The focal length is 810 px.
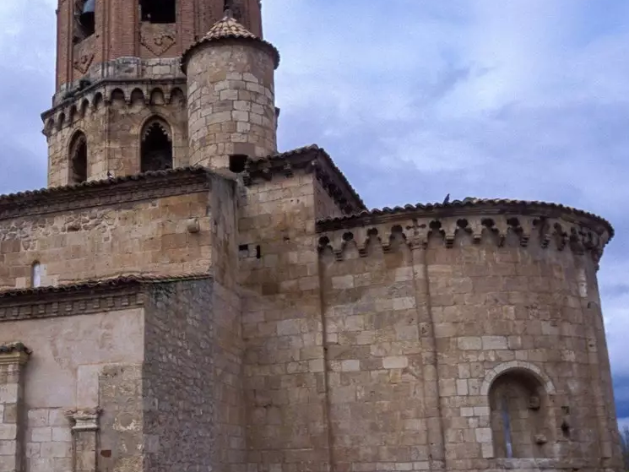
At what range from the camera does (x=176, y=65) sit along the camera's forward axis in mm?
19817

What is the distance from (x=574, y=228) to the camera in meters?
15.9

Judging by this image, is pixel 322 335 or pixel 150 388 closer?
pixel 150 388

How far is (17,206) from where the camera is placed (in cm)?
1532

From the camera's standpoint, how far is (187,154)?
18.9 m

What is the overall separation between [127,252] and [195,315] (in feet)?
8.08

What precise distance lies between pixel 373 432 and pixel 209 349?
3303 mm

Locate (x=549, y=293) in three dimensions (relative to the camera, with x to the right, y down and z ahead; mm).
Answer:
(4099, 1040, 15276)

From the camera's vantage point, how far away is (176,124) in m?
19.5

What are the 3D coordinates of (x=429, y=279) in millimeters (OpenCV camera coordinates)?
(1987, 790, 14886)

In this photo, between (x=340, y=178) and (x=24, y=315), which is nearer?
(x=24, y=315)

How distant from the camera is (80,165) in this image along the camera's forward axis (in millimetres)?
20144

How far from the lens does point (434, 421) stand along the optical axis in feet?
46.3

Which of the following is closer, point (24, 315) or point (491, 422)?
point (24, 315)

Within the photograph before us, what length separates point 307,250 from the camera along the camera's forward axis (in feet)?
50.6

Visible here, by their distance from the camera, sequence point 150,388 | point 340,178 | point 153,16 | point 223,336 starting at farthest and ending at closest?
point 153,16, point 340,178, point 223,336, point 150,388

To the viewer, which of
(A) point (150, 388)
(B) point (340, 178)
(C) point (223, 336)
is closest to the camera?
(A) point (150, 388)

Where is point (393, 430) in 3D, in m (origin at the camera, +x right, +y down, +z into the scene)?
(1.34, 3.38, 14.31)

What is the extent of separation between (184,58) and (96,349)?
30.4ft

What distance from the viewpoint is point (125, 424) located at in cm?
1083

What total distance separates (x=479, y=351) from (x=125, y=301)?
6454 mm

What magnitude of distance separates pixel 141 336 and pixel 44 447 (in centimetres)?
213

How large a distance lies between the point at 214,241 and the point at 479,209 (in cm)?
477
